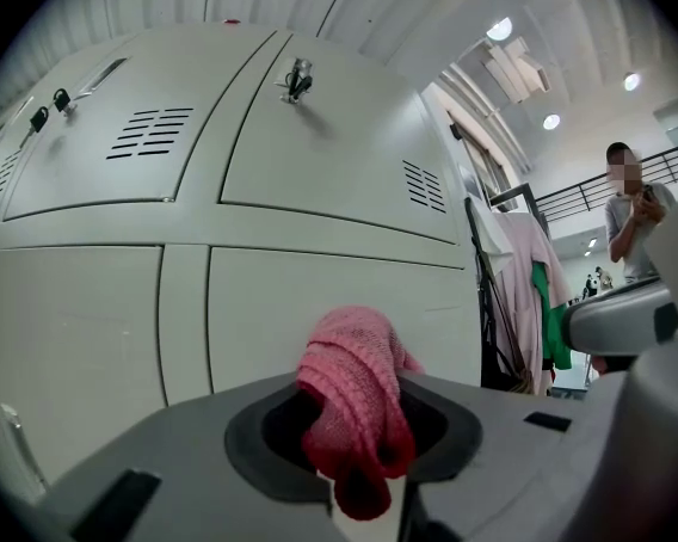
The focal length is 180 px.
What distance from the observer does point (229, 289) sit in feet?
0.335

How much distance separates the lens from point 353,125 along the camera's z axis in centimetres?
17.6

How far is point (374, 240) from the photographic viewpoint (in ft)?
0.502

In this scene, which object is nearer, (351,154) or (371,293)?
(371,293)

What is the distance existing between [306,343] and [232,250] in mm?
78

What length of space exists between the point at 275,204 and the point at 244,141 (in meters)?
0.067

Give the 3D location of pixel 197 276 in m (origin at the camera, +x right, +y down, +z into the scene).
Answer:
(-0.087, 0.002, 0.095)

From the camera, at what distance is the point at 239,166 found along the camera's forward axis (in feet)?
0.386

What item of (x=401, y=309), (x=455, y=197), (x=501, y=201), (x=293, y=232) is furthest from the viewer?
(x=501, y=201)

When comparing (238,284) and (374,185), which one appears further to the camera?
(374,185)

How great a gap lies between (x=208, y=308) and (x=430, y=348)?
7.46 inches

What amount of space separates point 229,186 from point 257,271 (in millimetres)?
66

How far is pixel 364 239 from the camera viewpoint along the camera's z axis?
149 millimetres

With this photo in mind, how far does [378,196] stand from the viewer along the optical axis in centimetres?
16.6

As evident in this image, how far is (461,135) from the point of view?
1525 mm

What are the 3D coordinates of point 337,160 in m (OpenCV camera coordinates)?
(-0.002, -0.103, 0.155)

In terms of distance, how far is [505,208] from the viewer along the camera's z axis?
239.8 cm

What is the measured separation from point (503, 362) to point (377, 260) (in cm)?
82.0

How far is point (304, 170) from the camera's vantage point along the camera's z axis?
0.457ft

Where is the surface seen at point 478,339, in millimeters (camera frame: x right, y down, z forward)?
(188, 91, 196)

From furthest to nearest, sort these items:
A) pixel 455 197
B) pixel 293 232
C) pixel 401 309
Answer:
pixel 455 197
pixel 401 309
pixel 293 232

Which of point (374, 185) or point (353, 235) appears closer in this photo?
point (353, 235)

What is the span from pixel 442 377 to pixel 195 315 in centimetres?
22.7
